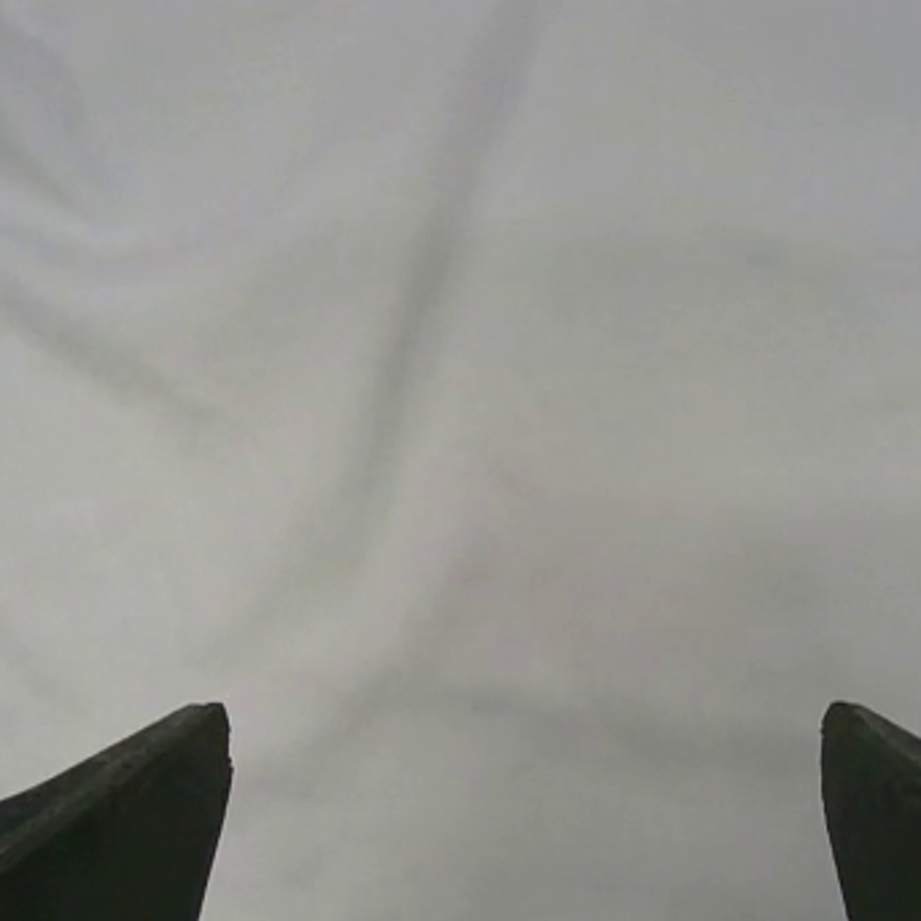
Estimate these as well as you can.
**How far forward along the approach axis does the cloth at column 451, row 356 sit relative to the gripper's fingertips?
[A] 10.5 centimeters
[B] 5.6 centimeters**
A

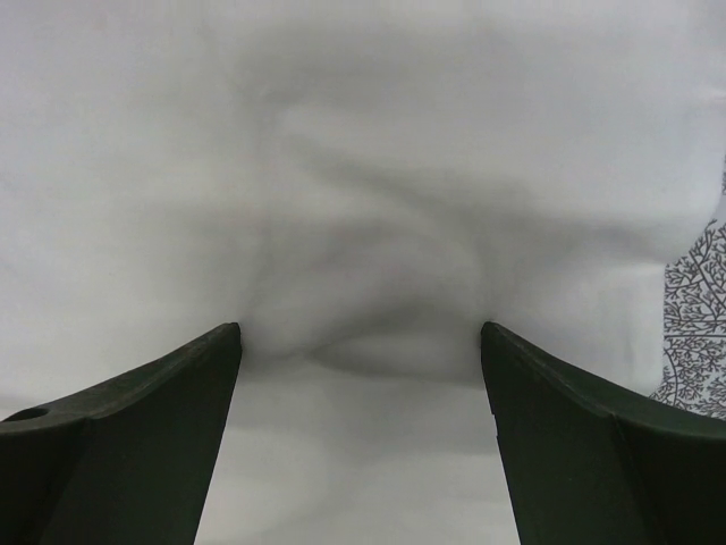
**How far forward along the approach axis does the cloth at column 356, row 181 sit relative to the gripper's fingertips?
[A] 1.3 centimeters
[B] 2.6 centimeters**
B

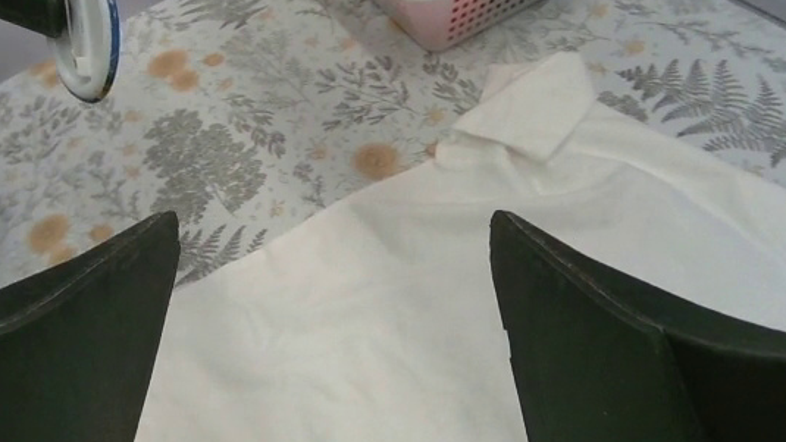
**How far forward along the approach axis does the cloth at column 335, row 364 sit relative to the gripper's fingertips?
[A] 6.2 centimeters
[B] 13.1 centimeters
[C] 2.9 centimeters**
A

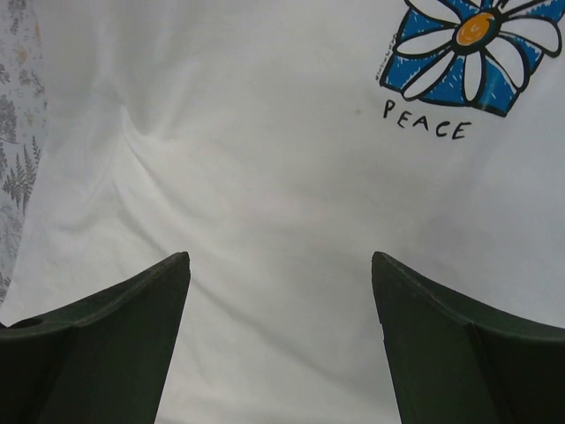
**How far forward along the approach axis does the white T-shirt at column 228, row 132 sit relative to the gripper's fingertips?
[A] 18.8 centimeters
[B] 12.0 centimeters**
B

